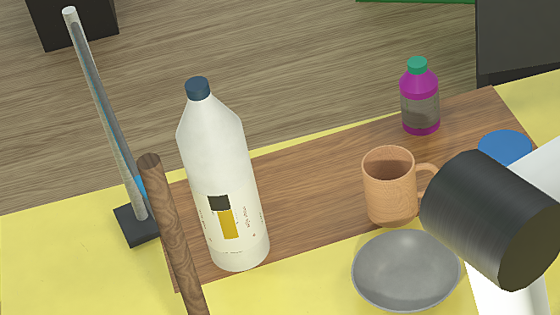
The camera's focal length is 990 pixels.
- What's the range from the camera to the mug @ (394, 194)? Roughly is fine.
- 1.4 meters
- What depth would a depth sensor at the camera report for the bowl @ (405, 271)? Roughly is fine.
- 1.4 meters
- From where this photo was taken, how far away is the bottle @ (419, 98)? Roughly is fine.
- 1.5 meters
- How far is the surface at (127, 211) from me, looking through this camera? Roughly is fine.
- 1.5 meters
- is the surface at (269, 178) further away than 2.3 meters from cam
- no
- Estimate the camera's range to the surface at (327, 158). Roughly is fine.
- 1.6 meters
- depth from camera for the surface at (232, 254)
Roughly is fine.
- 1.4 meters
